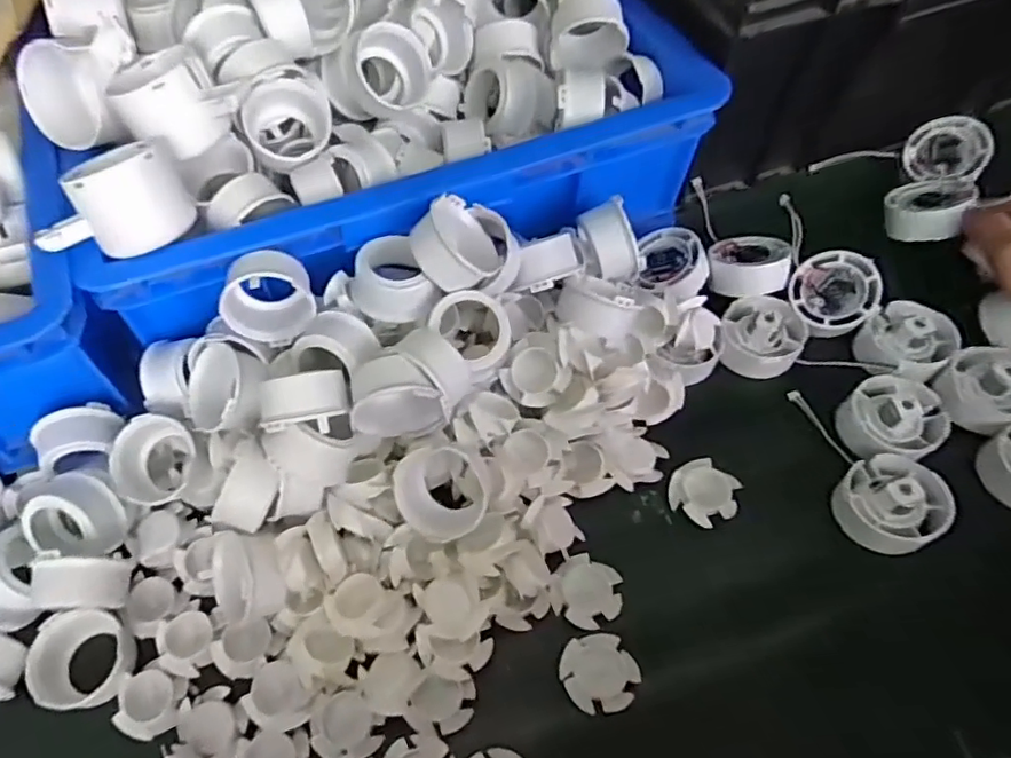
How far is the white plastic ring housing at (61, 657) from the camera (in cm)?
37.5
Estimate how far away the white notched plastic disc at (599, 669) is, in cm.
35.4
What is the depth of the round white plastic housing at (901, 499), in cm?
38.4
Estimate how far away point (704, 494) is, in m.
0.398
